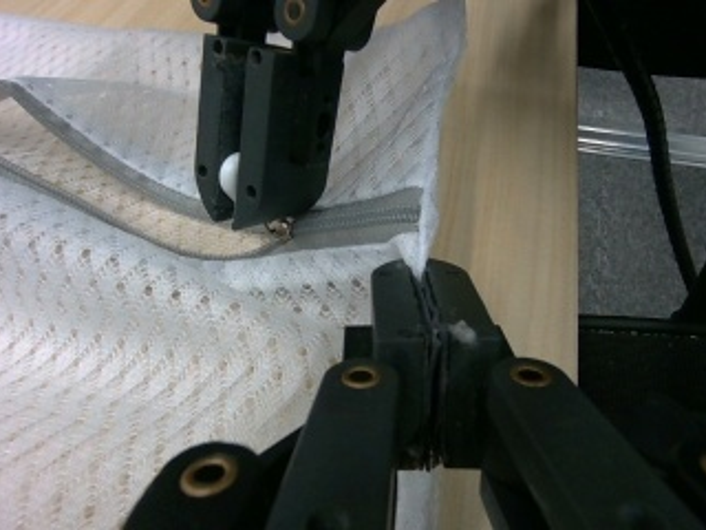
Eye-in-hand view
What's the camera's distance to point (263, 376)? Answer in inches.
4.3 in

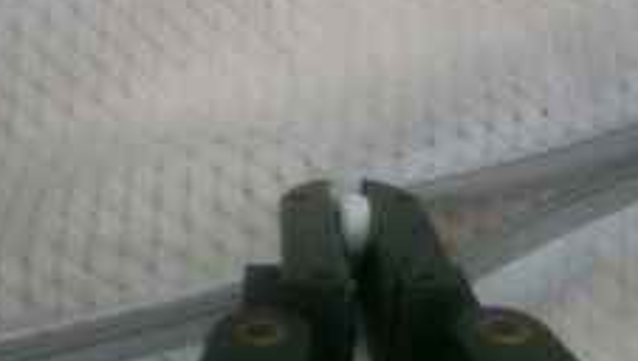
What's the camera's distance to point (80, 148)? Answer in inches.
5.4 in

